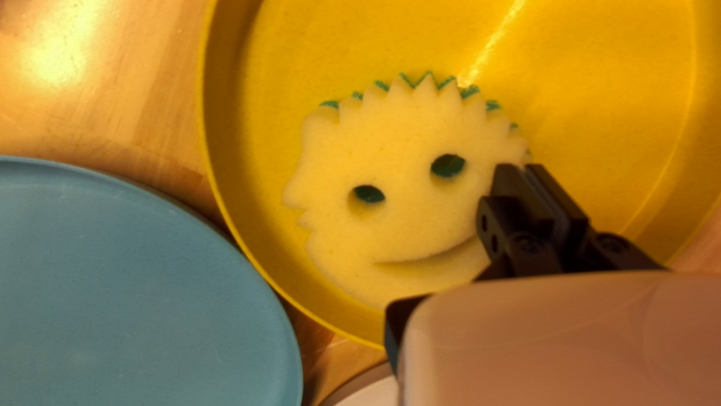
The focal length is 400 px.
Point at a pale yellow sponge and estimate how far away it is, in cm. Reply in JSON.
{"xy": [406, 144], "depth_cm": 15.2}
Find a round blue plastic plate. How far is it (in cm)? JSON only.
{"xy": [144, 320], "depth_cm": 22.1}
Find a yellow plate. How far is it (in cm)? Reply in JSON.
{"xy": [597, 69], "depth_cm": 18.8}
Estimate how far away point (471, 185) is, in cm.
15.7
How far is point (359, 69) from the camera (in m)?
0.179
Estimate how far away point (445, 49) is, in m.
0.179
